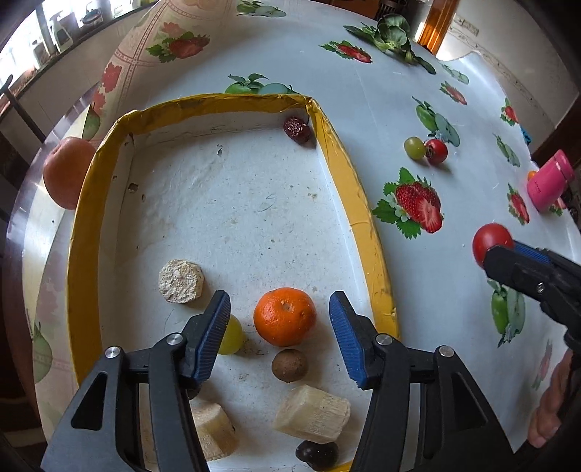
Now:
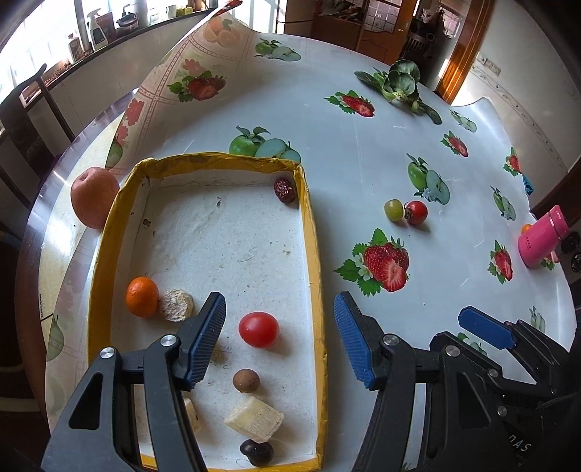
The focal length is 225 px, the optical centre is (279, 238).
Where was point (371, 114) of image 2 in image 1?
[369, 61]
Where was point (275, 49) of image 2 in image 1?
[257, 8]
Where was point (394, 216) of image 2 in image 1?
[416, 154]
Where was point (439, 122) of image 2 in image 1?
[434, 72]
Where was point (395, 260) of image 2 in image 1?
[427, 199]
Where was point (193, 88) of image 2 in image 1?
[174, 48]
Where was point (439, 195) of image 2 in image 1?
[451, 137]
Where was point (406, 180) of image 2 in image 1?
[417, 122]
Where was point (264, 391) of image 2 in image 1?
[316, 374]
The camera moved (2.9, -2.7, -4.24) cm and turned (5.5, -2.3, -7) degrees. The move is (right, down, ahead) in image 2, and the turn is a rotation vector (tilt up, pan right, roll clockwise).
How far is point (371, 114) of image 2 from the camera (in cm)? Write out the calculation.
Match in image 1: (369, 61)
Lens distortion: too large to triangulate
Depth ~ 30.9 cm
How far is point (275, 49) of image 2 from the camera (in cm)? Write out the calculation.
Match in image 1: (257, 8)
Lens distortion: too large to triangulate
Depth ~ 32.7 cm
